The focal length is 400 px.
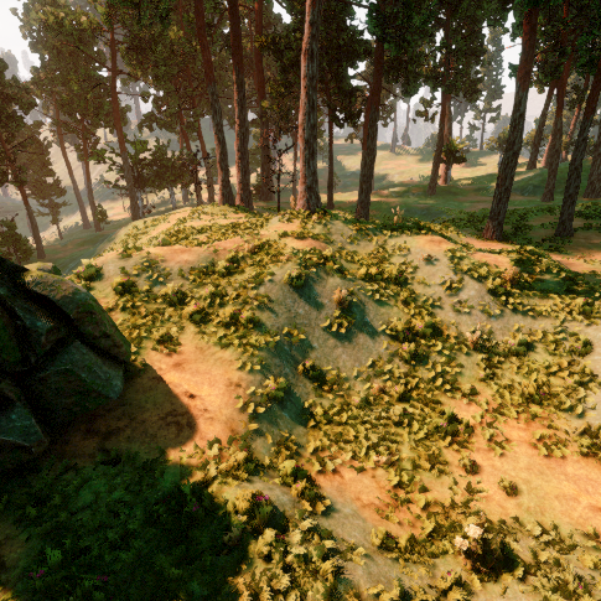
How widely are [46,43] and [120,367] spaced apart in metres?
60.8

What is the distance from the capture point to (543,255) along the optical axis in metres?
14.8

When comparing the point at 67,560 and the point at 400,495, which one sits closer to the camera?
the point at 67,560

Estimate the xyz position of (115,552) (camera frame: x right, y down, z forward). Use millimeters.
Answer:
(-2726, 3728, 6336)

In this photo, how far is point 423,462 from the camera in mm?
8760

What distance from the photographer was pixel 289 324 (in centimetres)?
1181

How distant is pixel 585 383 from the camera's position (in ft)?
33.3

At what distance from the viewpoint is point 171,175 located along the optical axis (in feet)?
186

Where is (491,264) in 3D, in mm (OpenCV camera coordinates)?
(6957, -1329, 13938)

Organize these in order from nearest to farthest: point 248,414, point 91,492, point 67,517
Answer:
point 67,517 → point 91,492 → point 248,414

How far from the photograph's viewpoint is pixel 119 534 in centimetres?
656

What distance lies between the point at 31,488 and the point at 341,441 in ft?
19.6

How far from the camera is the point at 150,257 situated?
13312 mm

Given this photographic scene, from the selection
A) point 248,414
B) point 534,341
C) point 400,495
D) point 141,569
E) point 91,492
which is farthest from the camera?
point 534,341

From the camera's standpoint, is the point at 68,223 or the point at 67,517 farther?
the point at 68,223

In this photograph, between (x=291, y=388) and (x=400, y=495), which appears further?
(x=291, y=388)

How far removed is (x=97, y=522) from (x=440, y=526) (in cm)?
587

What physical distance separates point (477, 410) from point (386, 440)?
2762 millimetres

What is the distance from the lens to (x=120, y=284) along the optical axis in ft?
40.6

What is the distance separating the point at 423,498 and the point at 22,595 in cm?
654

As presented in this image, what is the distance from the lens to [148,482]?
24.6 ft

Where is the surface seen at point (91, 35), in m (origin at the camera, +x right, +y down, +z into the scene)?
(-21.46, -27.44, 40.67)

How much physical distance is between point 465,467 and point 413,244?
8.74 m
